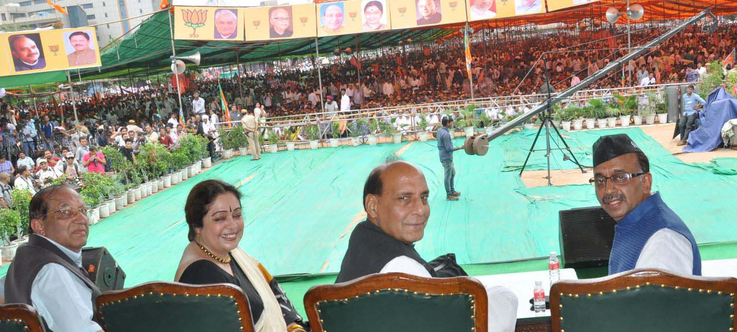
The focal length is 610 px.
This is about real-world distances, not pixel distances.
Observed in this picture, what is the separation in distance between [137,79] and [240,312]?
3142 cm

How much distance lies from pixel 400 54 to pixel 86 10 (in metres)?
22.3

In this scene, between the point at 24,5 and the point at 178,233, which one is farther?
the point at 24,5

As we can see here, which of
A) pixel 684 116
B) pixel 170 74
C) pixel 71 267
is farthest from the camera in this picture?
pixel 170 74

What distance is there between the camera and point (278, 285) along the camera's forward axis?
230 centimetres

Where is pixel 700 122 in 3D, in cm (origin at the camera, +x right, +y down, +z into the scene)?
(510, -67, 936)

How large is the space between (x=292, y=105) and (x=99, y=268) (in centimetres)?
1577

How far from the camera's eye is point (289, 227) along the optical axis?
686 cm

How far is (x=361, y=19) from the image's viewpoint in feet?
46.0

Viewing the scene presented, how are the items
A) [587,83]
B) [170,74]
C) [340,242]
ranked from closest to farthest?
[340,242], [587,83], [170,74]

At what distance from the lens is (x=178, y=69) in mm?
12003

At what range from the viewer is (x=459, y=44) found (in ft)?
72.8

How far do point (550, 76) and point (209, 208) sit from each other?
1795 cm

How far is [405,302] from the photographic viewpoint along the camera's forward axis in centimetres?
134

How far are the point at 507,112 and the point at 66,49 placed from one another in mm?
8703

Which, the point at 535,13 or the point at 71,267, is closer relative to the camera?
the point at 71,267

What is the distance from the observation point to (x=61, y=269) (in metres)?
2.06

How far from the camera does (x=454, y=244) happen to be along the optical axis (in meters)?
5.71

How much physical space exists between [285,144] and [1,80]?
552 centimetres

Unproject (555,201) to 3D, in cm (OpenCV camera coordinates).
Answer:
(207, 39, 677)

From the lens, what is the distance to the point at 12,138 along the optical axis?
12998 millimetres

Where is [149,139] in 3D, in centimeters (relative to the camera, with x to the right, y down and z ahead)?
(-405, -49, 1128)
